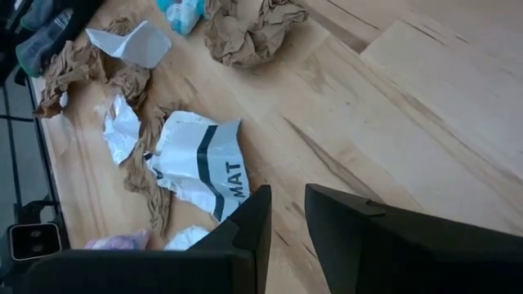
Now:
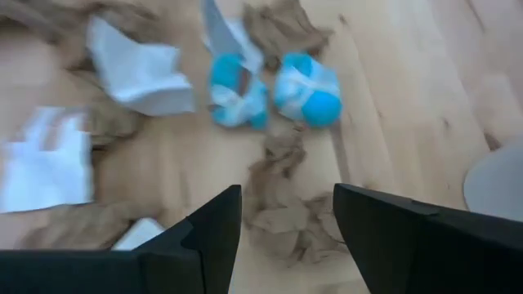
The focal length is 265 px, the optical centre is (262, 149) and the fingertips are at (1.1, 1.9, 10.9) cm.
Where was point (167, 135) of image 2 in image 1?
[166, 67]
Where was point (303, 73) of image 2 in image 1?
out of view
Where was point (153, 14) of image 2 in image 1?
[123, 18]
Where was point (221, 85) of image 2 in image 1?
[168, 7]
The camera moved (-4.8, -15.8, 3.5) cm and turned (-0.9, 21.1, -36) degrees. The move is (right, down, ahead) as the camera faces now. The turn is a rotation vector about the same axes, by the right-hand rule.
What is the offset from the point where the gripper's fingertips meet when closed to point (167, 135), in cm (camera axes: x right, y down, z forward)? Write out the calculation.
In image 1: (166, 67)
Lens distortion: small
With the camera's turn undone = (166, 67) rotated by (0.9, -21.1, 36) degrees = (129, -35)
Shift in y = -35 - 135 = -170 px
Pixels from centre = -35 - 149 = -184 px
Depth = (focal length * move down - pixels from centre * move ahead) / shift = (265 * (-15.8) - (-184) * 3.5) / (-170) = (-4187 - (-644)) / (-170) = -3543 / (-170) = 20.8 cm
Right of the camera = (x - centre x) * depth / focal length = (167 - 262) * 20.8 / 265 = -7.5 cm
Down from the camera = (y - centre y) * depth / focal length = (135 - 149) * 20.8 / 265 = -1.1 cm
Offset = (right, down, depth) - fingertips = (-7.5, -1.1, 20.8) - (1.1, 1.9, 10.9) = (-8.6, -3.0, 9.9) cm
Between the fingers? no
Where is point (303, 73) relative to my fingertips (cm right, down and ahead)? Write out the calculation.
In image 1: out of view, so can't triangulate
Depth by eye ~ 19.5 cm
Right of the camera = (x - centre x) * depth / focal length = (303 - 262) * 19.5 / 265 = 3.0 cm
Down from the camera = (y - centre y) * depth / focal length = (73 - 149) * 19.5 / 265 = -5.6 cm
Offset = (right, down, depth) - fingertips = (3.0, -5.6, 19.5) - (1.1, 1.9, 10.9) = (1.9, -7.5, 8.6) cm
Between the fingers? no
